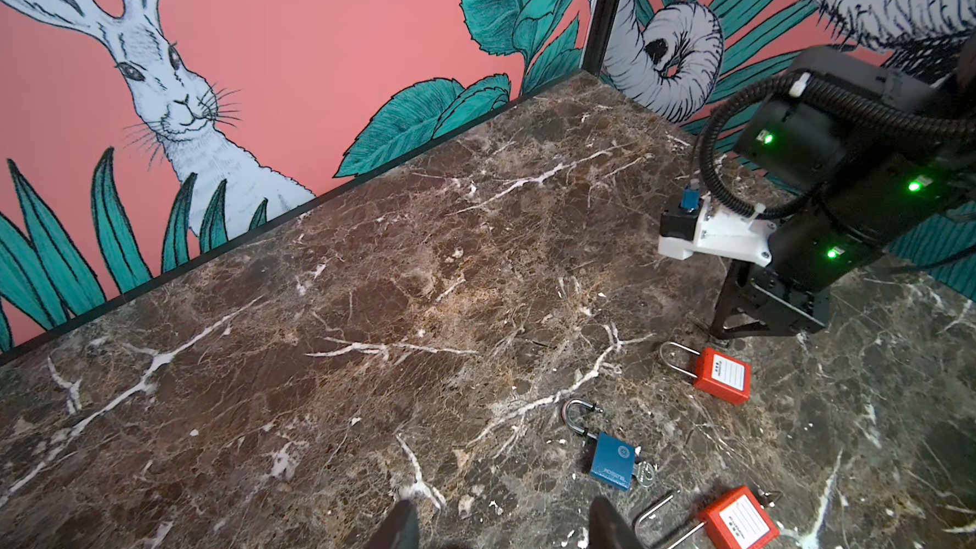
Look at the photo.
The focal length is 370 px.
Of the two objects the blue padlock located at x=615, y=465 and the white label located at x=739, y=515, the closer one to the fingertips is the blue padlock.
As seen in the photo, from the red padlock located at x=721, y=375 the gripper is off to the left.
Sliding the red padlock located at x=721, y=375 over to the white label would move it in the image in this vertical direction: down.
